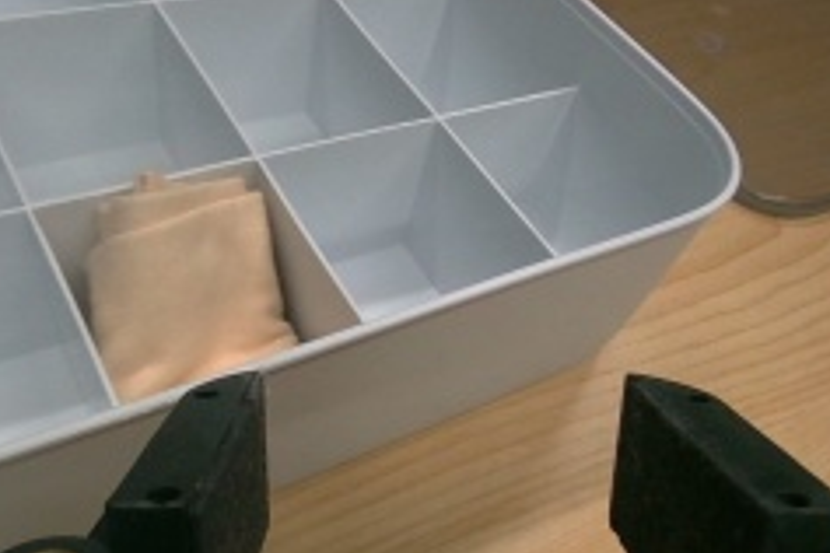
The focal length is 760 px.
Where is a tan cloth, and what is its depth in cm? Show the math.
Position in the image: (183, 274)
Edge pixels: (93, 298), (269, 255)
Apparent span = √((269 − 93)² + (298 − 255)²) = 181 px
Actual span ≈ 4.8 cm
Distance from the camera = focal length × actual span ÷ apparent span = 760 × 4.8 ÷ 181 = 20.2 cm
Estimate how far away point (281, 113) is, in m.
0.306
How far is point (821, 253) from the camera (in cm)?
32.4
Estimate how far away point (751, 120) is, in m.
0.369
